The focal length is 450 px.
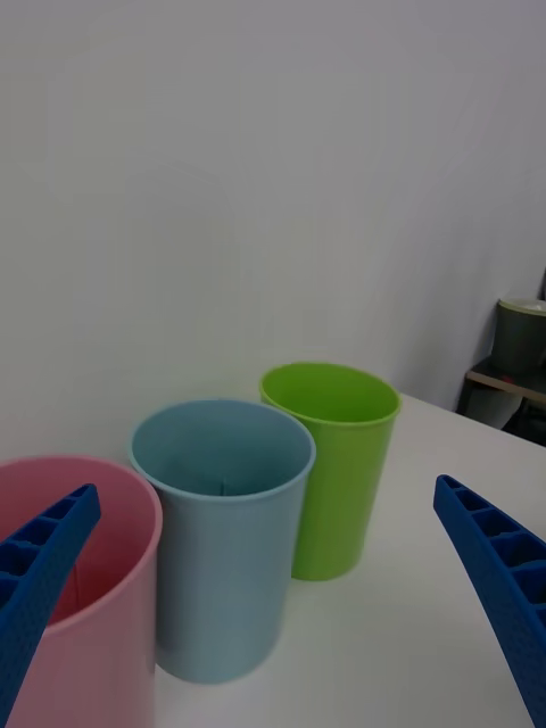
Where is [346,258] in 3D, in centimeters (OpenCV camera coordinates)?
(12.5, -17.9, 74.4)

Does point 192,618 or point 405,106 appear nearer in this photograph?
point 192,618

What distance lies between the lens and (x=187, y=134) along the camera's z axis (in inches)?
17.71

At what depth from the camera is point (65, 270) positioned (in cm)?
40.4

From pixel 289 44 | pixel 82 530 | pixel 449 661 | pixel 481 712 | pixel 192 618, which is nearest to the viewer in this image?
pixel 82 530

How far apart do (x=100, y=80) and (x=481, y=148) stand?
3.052 ft

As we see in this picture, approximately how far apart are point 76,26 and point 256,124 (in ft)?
0.696

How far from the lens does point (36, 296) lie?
39.3cm

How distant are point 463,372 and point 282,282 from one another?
1103mm

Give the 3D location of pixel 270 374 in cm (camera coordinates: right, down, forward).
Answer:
(-0.2, 1.0, 55.1)

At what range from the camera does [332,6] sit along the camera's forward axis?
537 millimetres

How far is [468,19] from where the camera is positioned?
2.557 feet

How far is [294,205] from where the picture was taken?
604mm

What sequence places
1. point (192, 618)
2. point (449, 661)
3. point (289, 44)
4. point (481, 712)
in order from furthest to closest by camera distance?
point (289, 44) → point (449, 661) → point (481, 712) → point (192, 618)

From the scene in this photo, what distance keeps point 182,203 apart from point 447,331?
0.987 meters

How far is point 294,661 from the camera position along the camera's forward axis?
0.445 m

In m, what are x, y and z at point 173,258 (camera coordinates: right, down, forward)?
(-0.107, -0.118, 0.488)

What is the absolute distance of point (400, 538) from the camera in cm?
61.6

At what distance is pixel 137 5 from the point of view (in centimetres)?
37.6

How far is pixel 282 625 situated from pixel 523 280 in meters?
1.725

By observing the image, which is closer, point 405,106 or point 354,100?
point 354,100

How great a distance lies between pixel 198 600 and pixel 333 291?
523 mm

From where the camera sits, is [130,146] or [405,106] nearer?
[130,146]
